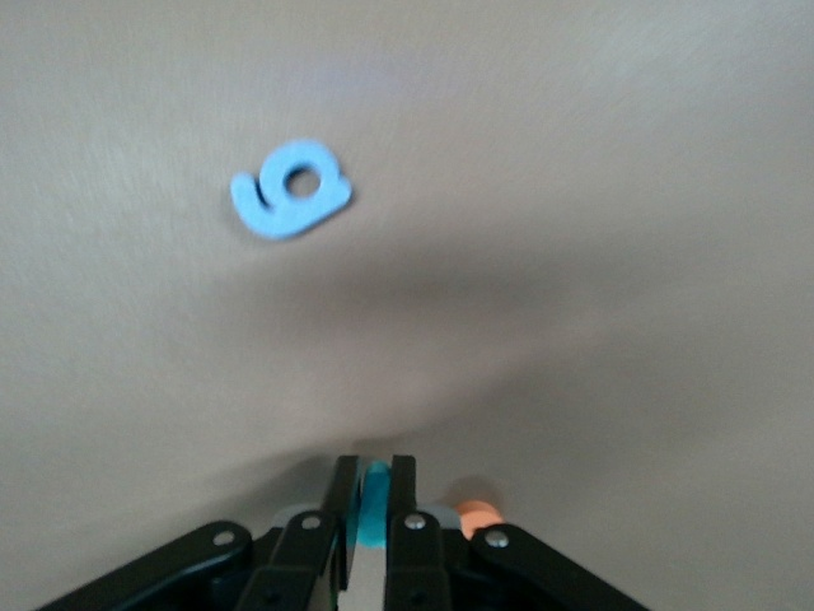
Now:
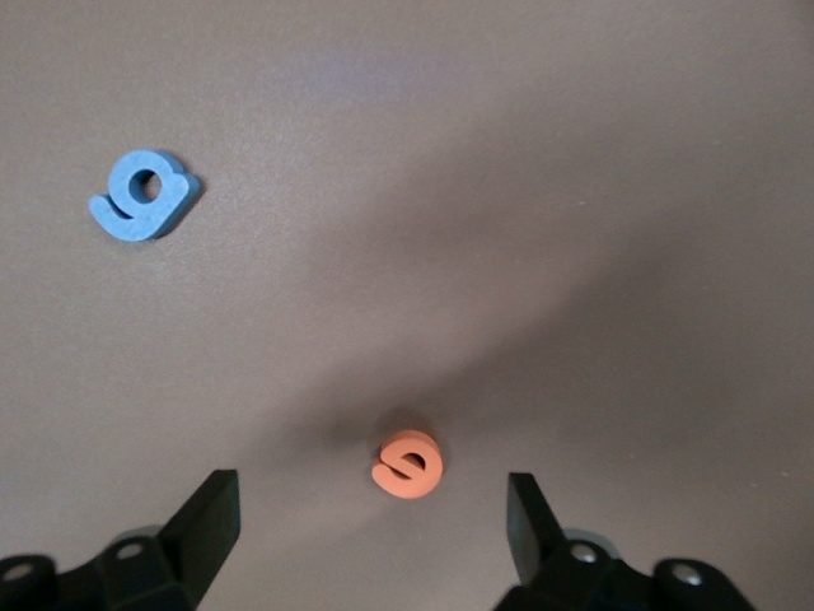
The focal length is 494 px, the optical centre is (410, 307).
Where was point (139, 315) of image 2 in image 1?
[232, 313]
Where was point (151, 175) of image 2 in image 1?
[310, 169]
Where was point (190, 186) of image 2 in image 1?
[348, 192]
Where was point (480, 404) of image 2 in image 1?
[556, 488]
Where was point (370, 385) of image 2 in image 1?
[457, 446]
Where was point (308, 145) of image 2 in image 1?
[473, 190]
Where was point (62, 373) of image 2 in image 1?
[115, 357]
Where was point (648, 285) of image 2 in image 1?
[732, 407]
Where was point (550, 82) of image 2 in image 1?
[703, 201]
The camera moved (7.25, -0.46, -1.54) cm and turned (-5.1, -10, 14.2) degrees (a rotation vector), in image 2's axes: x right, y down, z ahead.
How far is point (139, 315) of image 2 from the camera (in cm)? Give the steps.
In image 1: (232, 313)
Lens distortion: small
Without the rotation = (232, 313) rotated by (5.1, 10, -14.2) degrees = (325, 301)
Disparity in x = 325 - 139 = 186 px
Pixels from centre = 325 - 410 = -85 px
Depth = (focal length * move right - pixels from centre * move ahead) / disparity = (494 * 7.25 - (-85) * (-1.54)) / 186 = (3581.5 - 130.9) / 186 = 3450.6 / 186 = 18.6 cm
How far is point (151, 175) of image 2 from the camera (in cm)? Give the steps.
In image 1: (310, 169)
Lens distortion: small
Without the rotation = (310, 169) rotated by (5.1, 10, -14.2) degrees = (359, 143)
Disparity in x = 359 - 151 = 208 px
Pixels from centre = 359 - 410 = -51 px
Depth = (focal length * move right - pixels from centre * move ahead) / disparity = (494 * 7.25 - (-51) * (-1.54)) / 208 = (3581.5 - 78.54) / 208 = 3502.96 / 208 = 16.8 cm
